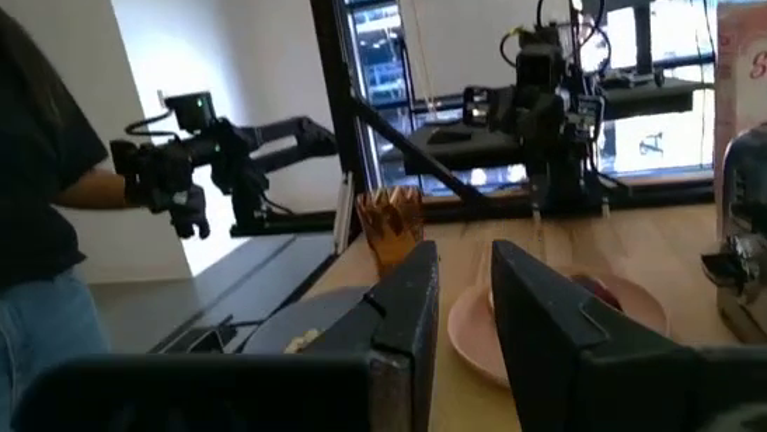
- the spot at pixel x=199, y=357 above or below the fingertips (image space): below
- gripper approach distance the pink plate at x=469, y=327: 0.27 m
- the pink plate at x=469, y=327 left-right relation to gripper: right
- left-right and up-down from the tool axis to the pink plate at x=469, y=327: right: 0.03 m; down: 0.24 m
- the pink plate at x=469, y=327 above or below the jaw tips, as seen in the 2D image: below
